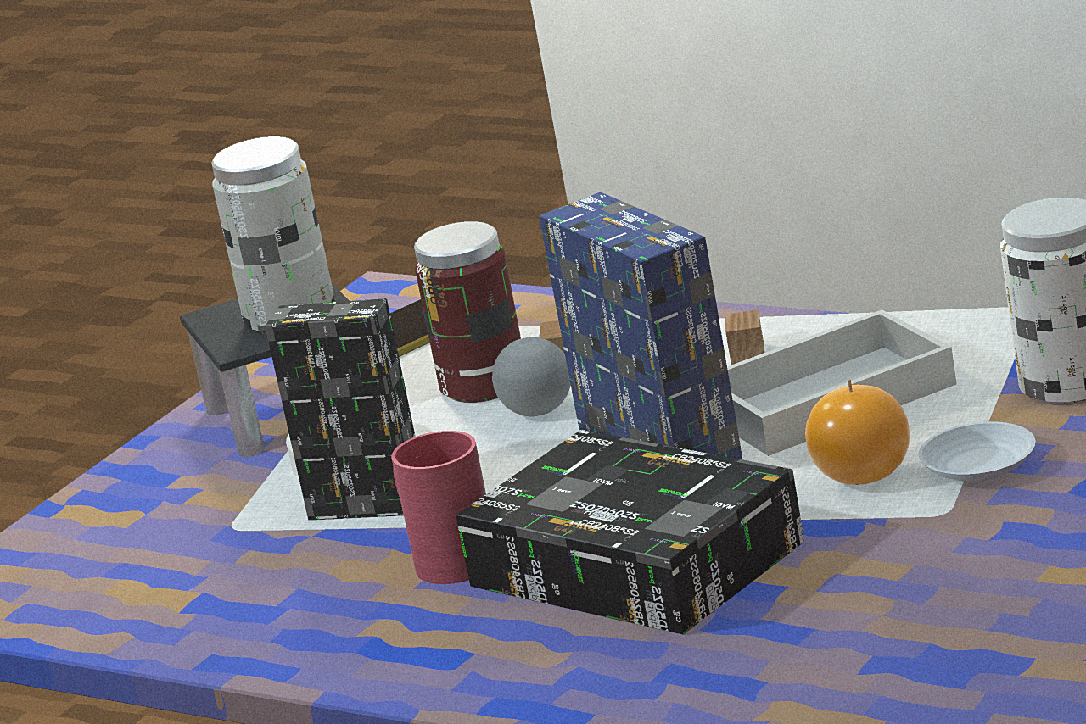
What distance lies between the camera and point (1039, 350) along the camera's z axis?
2889 millimetres

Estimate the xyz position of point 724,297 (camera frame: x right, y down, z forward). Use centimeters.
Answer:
(18.3, -6.5, 367.5)

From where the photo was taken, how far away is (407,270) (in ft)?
17.85

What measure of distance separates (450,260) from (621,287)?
0.25 m

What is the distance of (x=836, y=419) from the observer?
2804mm

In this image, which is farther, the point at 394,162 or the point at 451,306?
the point at 394,162

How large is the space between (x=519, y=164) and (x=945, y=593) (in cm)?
317.5

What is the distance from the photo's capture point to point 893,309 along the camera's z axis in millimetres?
3567

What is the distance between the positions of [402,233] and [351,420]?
2.69m

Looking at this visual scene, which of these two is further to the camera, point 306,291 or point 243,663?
point 306,291

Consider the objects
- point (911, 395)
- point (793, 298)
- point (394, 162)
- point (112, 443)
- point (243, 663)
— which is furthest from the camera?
point (394, 162)

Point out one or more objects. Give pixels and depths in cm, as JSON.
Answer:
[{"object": "tray", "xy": [825, 367], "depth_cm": 304.2}]

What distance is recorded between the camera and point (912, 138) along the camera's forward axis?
11.380 feet

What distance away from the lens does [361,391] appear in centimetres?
289.2

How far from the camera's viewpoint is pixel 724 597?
8.847 feet

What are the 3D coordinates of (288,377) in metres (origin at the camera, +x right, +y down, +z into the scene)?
(-0.203, 0.012, 2.902)

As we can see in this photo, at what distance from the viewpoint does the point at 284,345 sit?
289.0cm

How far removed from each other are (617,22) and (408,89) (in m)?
2.63
